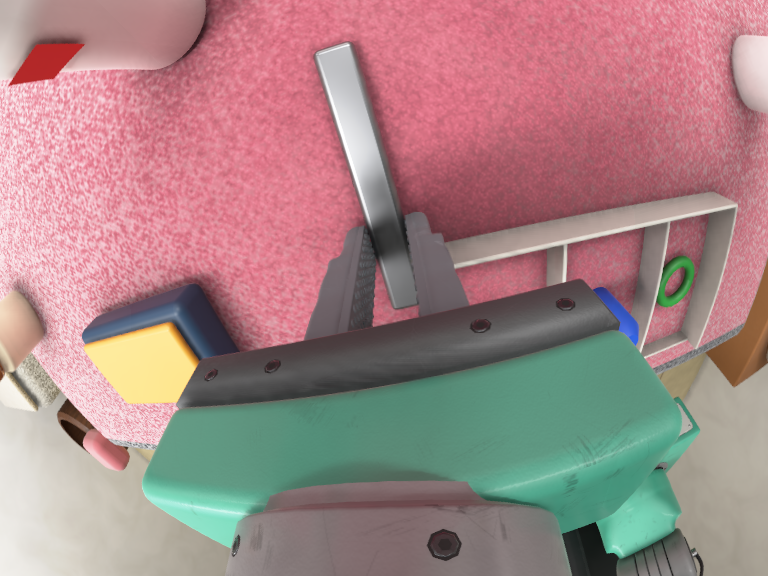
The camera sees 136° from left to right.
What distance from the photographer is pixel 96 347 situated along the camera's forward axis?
0.186 m

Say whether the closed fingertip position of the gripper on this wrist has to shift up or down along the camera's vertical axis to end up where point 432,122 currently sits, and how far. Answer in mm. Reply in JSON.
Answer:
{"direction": "up", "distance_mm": 58}

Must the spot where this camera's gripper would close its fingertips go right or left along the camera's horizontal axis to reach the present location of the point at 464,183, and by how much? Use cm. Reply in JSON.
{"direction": "right", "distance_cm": 4.1}

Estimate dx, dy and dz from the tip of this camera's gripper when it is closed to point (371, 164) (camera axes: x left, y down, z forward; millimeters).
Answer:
(10, -35, -26)

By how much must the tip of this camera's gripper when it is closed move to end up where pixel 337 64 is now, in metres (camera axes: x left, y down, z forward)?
(0.026, -0.080, -0.054)

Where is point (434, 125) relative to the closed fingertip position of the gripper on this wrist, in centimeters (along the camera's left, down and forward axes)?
(-2.3, -5.7, -3.0)

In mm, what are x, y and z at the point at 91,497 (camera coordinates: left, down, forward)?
(2246, 1609, 1360)

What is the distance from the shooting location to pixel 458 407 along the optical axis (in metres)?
0.051

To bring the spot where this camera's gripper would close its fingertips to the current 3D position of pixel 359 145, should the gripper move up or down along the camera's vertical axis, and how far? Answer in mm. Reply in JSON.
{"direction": "up", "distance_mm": 44}

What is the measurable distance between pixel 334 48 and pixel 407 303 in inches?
5.98

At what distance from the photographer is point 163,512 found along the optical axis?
1989 mm

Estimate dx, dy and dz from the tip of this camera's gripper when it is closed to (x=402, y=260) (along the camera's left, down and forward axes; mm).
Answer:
(-7, 12, 2)

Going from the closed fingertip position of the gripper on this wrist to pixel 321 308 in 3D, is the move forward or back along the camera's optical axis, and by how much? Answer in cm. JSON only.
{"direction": "back", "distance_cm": 7.0}

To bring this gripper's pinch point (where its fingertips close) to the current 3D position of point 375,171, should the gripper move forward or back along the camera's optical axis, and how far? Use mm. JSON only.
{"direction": "back", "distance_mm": 24}

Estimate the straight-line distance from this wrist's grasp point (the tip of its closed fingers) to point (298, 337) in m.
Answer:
0.102

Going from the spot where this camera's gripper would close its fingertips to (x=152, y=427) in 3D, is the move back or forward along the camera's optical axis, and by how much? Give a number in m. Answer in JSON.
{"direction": "forward", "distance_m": 0.135}

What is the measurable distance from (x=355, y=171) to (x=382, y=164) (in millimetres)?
14

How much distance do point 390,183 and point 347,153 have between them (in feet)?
0.090

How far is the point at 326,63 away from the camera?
0.129 metres

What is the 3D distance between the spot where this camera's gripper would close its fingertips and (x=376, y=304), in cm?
4.9
